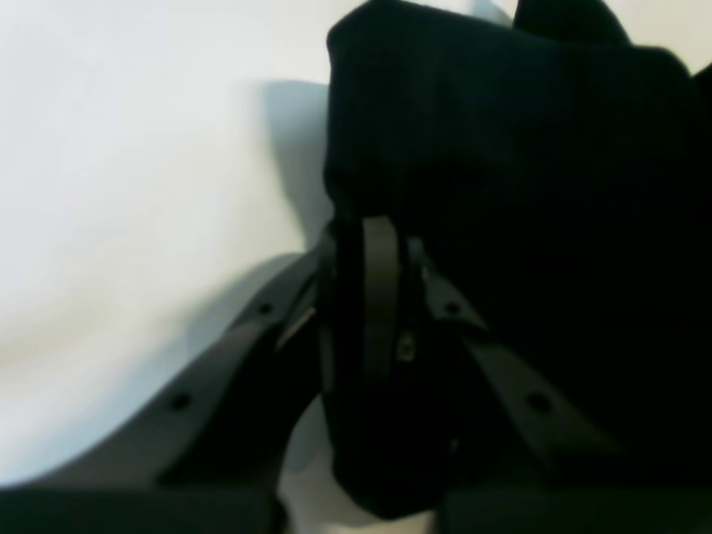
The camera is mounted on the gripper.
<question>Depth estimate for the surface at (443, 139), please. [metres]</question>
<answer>0.131 metres.</answer>
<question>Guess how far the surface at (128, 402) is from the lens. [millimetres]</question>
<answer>110 millimetres.</answer>
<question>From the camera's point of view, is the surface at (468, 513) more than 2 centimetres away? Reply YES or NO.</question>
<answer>YES.</answer>
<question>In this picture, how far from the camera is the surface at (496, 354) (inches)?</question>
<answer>3.0 inches.</answer>
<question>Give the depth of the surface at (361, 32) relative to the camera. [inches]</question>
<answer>5.0 inches.</answer>
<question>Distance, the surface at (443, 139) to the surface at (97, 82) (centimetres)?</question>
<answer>11.5 centimetres.</answer>
